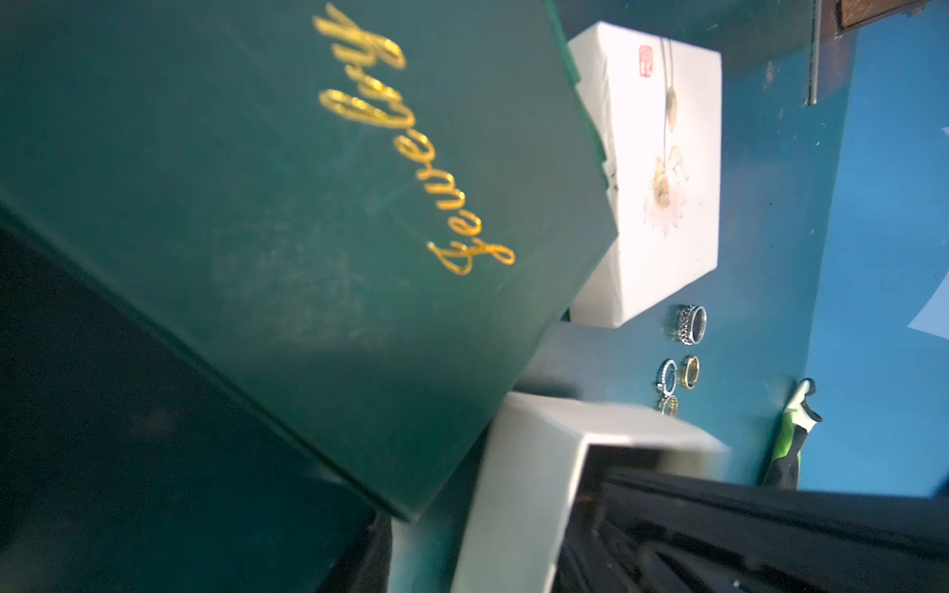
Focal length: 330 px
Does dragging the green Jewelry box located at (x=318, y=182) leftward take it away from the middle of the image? yes
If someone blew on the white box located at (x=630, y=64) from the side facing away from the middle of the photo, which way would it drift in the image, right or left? left
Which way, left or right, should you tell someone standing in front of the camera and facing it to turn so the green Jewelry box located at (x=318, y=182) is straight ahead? right
